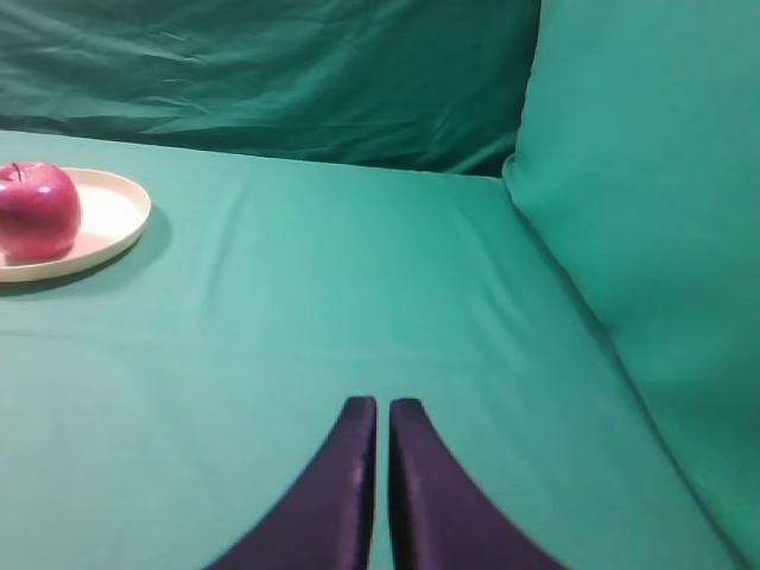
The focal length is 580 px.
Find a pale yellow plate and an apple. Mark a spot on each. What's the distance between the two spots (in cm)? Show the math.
Pale yellow plate: at (114, 202), depth ≈ 58.7 cm
Apple: at (40, 208), depth ≈ 44.9 cm
Difference across the image ≈ 2.3 cm
Depth difference = 58.7 - 44.9 = 13.8 cm
Straight-line distance = √(difference across the image² + depth difference²) = √(2.3² + 13.8²) = 14.0 cm
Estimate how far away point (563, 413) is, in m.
0.421
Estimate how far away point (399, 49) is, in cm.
67.3
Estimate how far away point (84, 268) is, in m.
0.501
